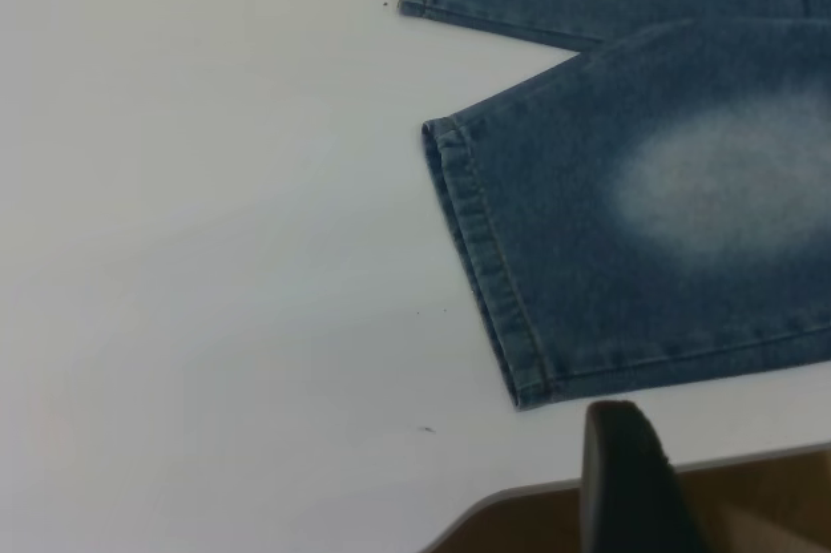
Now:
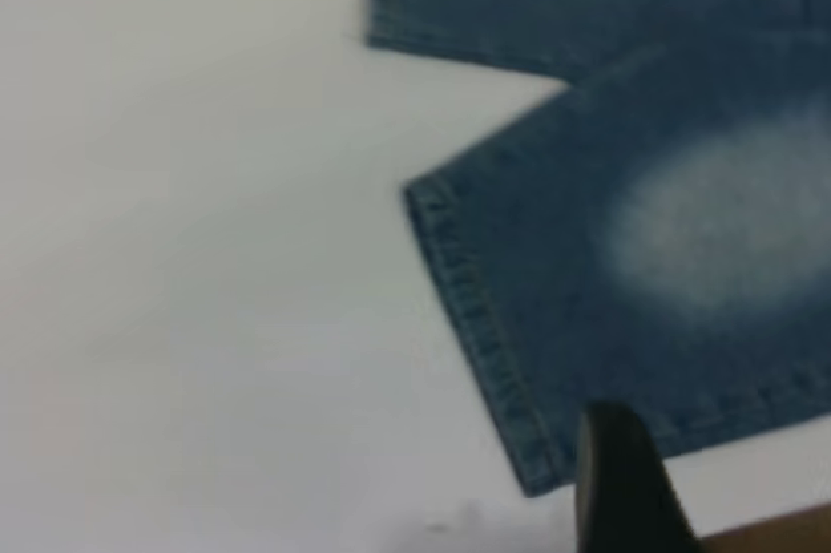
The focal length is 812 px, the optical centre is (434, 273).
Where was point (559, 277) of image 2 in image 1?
[564, 214]
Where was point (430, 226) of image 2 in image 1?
[445, 161]
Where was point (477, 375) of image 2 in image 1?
[478, 296]
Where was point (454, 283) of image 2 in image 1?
[464, 212]
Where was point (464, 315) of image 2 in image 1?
[471, 240]
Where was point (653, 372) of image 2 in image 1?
[649, 304]
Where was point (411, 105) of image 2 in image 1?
[437, 64]
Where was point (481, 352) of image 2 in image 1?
[484, 274]
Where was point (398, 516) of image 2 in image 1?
[387, 415]
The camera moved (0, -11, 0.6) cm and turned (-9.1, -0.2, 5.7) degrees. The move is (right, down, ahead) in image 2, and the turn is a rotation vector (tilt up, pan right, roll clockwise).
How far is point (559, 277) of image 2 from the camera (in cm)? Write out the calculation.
In image 1: (564, 214)
Lens distortion: small
Corrected for the turn = (564, 214) rotated by (9.1, 0.2, -5.7) degrees = (557, 69)
Parallax in y = 69 − 277 = -208 px
Pixels from centre = 69 − 273 = -204 px
Depth = (focal length × move down − pixels from centre × move ahead) ÷ parallax = (812 × (-11) − (-204) × 0.6) ÷ (-208) = (-8932 − (-122.4)) ÷ (-208) = -8809.6 ÷ (-208) = 42.4 cm
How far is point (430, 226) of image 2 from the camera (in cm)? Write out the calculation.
In image 1: (445, 161)
Lens distortion: small
Corrected for the turn = (445, 161) rotated by (9.1, 0.2, -5.7) degrees = (430, 25)
Parallax in y = 25 − 226 = -201 px
Pixels from centre = 25 − 273 = -248 px
Depth = (focal length × move down − pixels from centre × move ahead) ÷ parallax = (812 × (-11) − (-248) × 0.6) ÷ (-201) = (-8932 − (-148.8)) ÷ (-201) = -8783.2 ÷ (-201) = 43.7 cm
